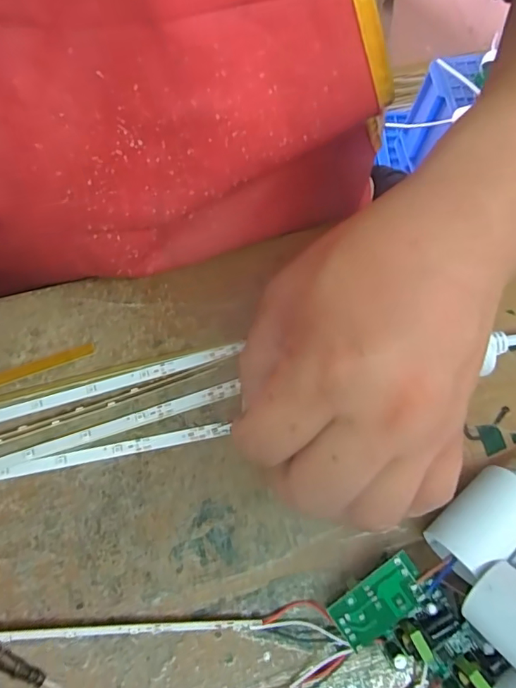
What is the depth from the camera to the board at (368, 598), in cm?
20.0
